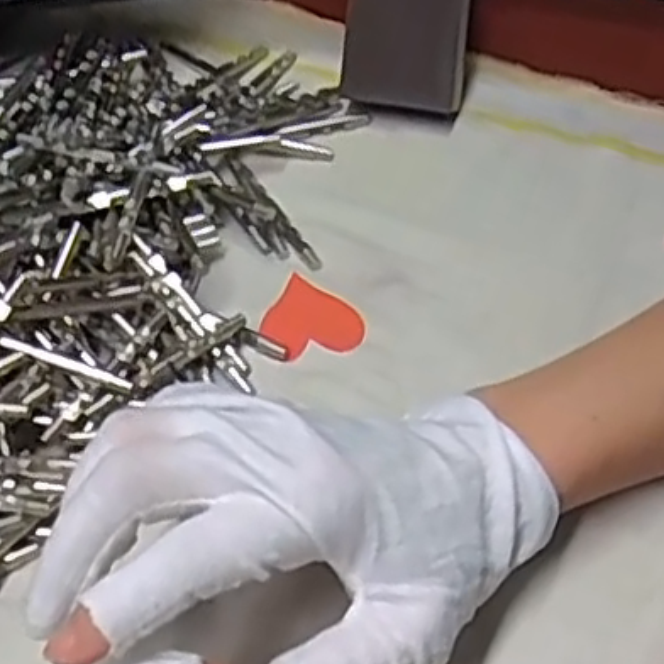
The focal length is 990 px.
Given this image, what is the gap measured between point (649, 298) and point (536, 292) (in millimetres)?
44

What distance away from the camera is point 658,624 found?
0.29 metres

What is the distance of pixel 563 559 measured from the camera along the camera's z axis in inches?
11.83

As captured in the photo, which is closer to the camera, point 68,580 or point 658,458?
point 68,580

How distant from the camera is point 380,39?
16.89 inches

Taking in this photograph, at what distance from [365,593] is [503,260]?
0.19 m

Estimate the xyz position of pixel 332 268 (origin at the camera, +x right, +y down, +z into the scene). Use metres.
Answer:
(0.001, -0.024, 0.396)

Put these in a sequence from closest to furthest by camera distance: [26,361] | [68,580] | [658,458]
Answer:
[68,580], [658,458], [26,361]

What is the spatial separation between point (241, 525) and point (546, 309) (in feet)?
0.63

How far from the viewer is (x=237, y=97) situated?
0.45 m

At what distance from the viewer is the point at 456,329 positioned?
37.6cm

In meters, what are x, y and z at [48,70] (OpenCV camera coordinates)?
(-0.125, -0.114, 0.460)

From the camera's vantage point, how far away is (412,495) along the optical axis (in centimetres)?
25.2

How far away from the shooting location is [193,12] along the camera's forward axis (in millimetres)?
490

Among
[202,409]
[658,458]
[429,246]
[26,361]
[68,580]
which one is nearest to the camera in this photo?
[68,580]

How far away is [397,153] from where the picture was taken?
0.44 metres

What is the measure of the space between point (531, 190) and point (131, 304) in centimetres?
17.1

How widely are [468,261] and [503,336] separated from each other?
36mm

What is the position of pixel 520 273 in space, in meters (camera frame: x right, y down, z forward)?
(0.075, -0.022, 0.392)

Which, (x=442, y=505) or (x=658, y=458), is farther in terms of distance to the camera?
(x=658, y=458)

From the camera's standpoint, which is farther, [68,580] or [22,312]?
[22,312]

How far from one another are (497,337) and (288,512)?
0.540 feet

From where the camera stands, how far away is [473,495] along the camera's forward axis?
264mm
